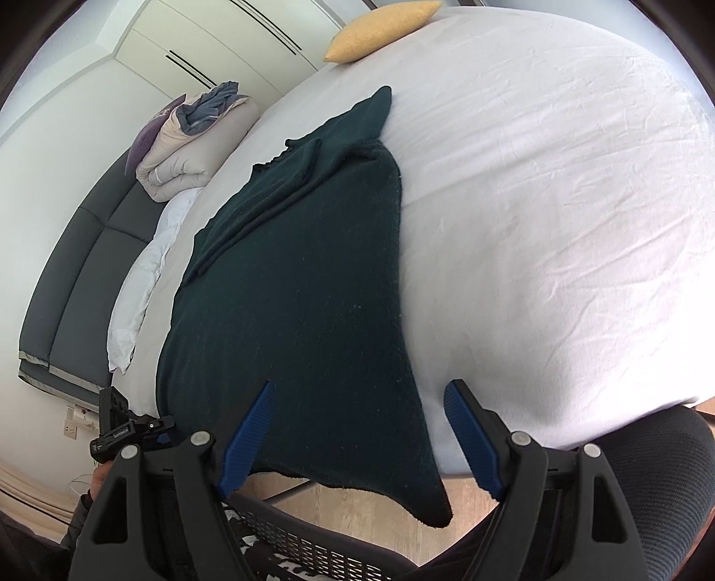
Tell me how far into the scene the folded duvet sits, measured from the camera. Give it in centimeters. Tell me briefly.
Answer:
The distance between the lens and the folded duvet is 102.5 centimetres.
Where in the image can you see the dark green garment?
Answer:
(x=303, y=290)
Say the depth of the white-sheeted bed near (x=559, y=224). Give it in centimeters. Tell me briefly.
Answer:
Seen from the camera, the white-sheeted bed near (x=559, y=224) lies at a depth of 10.9 centimetres.
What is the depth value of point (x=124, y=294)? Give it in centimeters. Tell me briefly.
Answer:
From the viewpoint of this photo, point (x=124, y=294) is 90.9 centimetres away.
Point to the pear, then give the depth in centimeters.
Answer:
I don't see any pear in this image.
